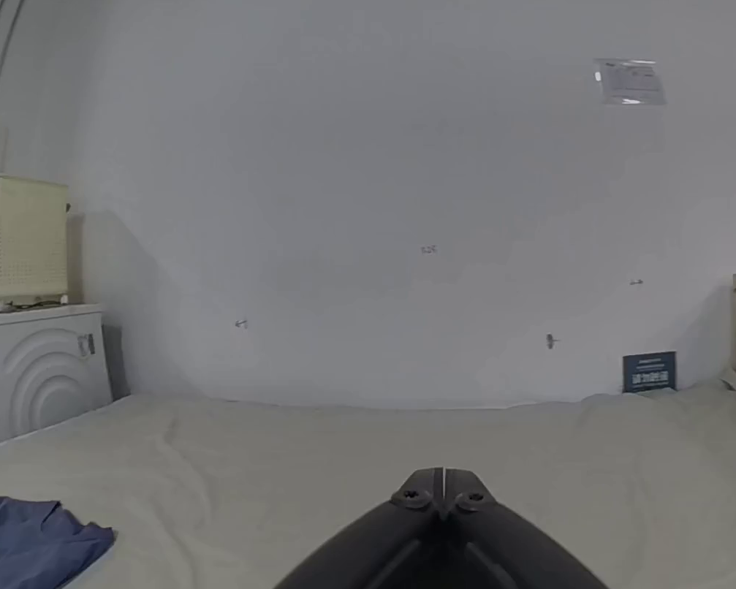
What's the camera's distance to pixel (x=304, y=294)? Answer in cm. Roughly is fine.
130
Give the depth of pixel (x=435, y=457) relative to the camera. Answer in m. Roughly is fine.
0.79
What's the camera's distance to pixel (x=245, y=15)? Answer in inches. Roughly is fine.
53
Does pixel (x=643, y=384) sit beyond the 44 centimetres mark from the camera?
yes
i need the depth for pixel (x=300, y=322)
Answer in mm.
1303
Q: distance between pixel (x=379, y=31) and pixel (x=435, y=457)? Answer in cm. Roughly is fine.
127
